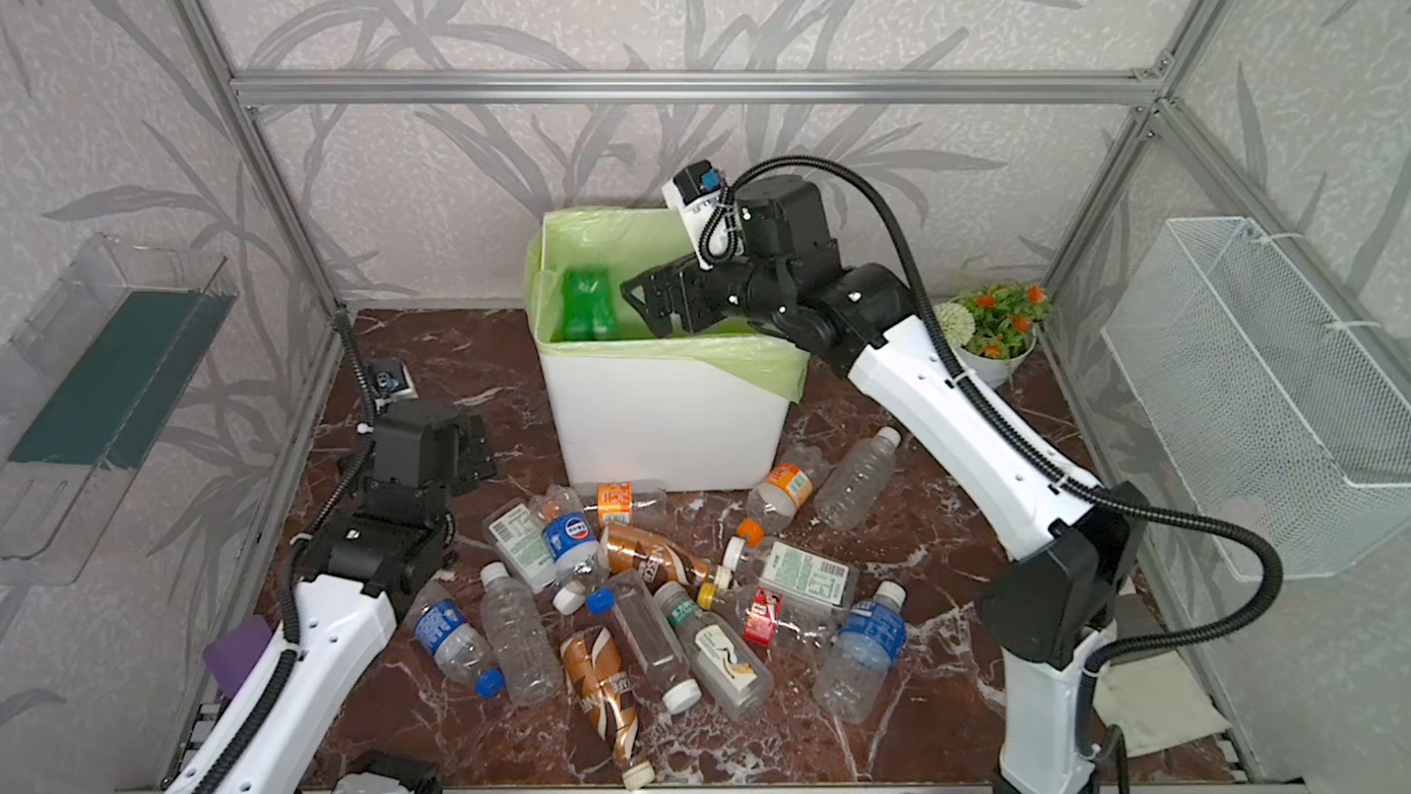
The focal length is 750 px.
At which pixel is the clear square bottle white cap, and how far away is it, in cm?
(652, 633), 81.6 cm
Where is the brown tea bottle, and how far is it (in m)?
(626, 545), 0.898 m
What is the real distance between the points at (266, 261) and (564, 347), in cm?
60.5
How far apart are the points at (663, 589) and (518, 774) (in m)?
0.248
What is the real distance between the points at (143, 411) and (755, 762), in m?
0.687
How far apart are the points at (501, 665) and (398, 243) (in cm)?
68.4
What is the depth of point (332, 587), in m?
0.520
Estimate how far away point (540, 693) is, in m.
0.837
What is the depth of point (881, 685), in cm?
82.6
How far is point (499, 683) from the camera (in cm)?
81.7
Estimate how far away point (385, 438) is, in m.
0.580
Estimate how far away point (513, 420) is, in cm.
110.2
